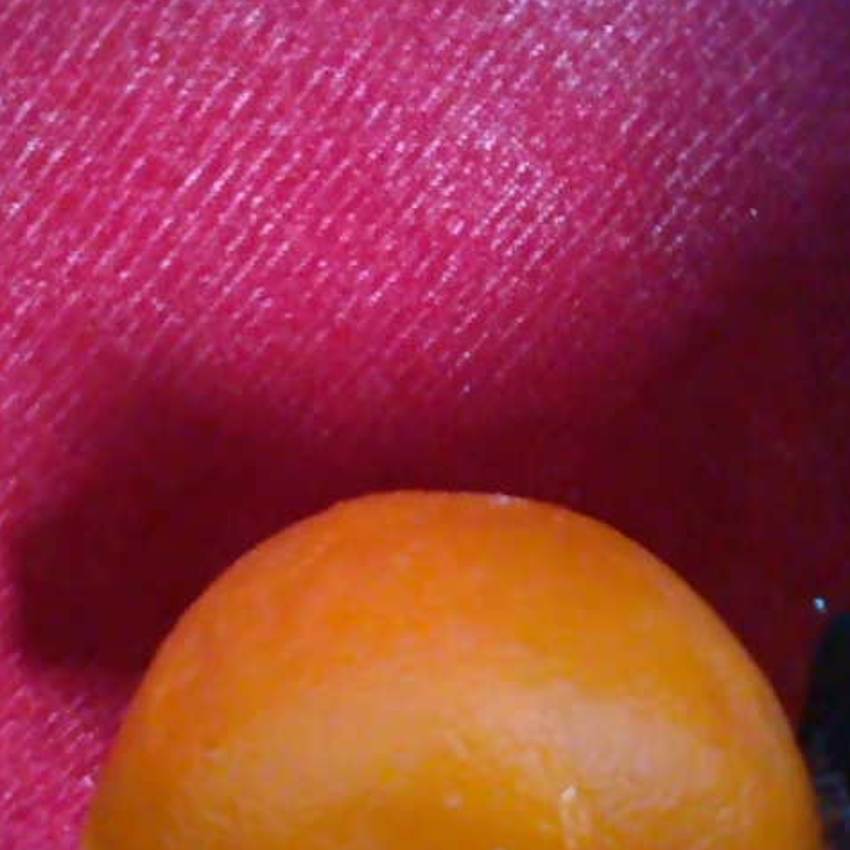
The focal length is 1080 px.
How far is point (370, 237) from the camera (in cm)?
12.8
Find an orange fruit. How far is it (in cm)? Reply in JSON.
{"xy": [454, 693], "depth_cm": 9.1}
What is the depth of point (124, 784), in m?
0.102
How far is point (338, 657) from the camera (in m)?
0.095
